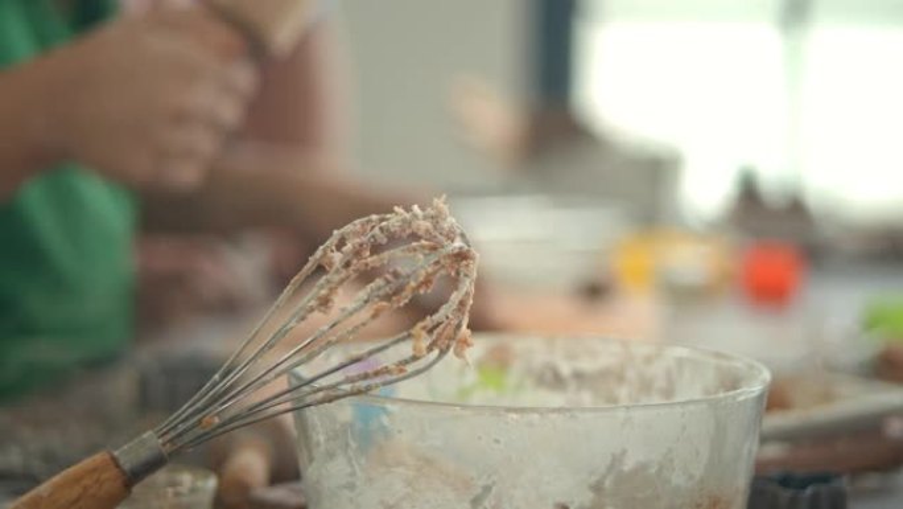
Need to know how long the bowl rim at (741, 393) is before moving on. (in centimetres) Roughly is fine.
Measured end to end, the bowl rim at (741, 393) is approximately 20 centimeters.

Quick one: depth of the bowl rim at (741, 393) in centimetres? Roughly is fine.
Looking through the camera, the bowl rim at (741, 393) is about 91 centimeters away.

